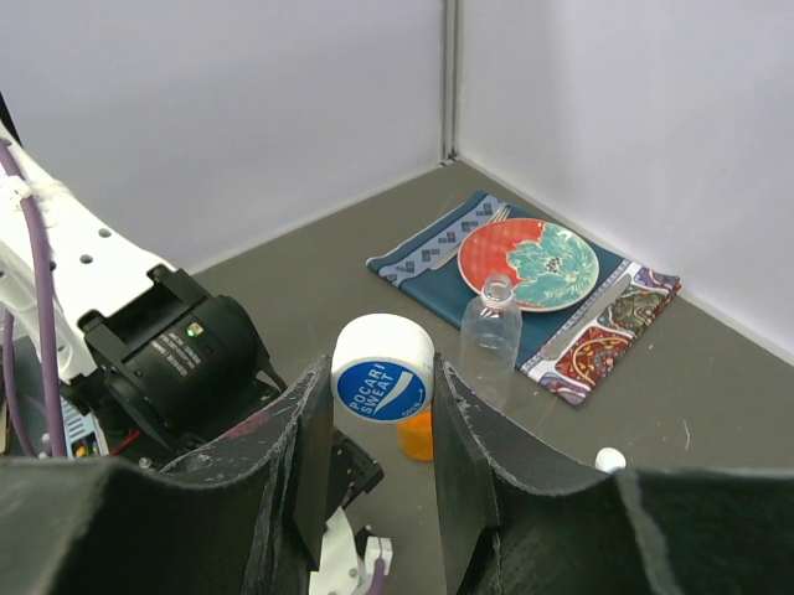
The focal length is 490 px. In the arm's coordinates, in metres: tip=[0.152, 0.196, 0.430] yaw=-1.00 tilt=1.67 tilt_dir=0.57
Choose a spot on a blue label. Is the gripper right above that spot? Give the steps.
Blue label: at (381, 391)
Spot straight below the gripper: (384, 367)
Error right in the image ≈ -0.001 m
Error up in the image ≈ -0.014 m
Image right, in the arm's axes = (cos(yaw), sin(yaw)) = (cos(-1.00), sin(-1.00)) = (0.540, -0.841)
Image up, in the arm's axes = (-sin(yaw), cos(yaw)) = (0.841, 0.540)
Move = error right · image right + error up · image up = -0.001 · (0.540, -0.841) + (-0.014) · (0.841, 0.540) = (-0.012, -0.007) m
Target = tip + move = (0.152, 0.196) + (-0.012, -0.007) = (0.140, 0.189) m
Distance to move = √((-0.012)² + (-0.007)²) = 0.014 m
Lined up (within 0.02 m)? 0.014 < 0.02, so yes
